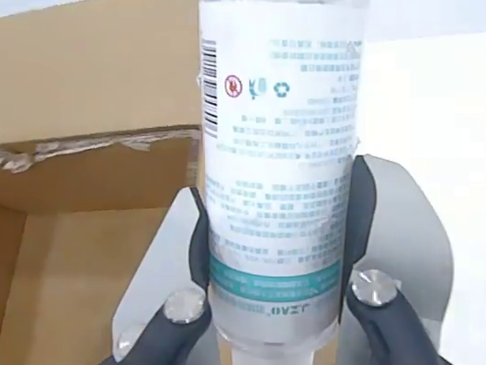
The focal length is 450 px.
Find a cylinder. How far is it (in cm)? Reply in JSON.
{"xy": [281, 39], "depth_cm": 8.3}
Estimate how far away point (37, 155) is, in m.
0.363
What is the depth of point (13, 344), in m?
0.461
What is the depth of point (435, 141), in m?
0.443
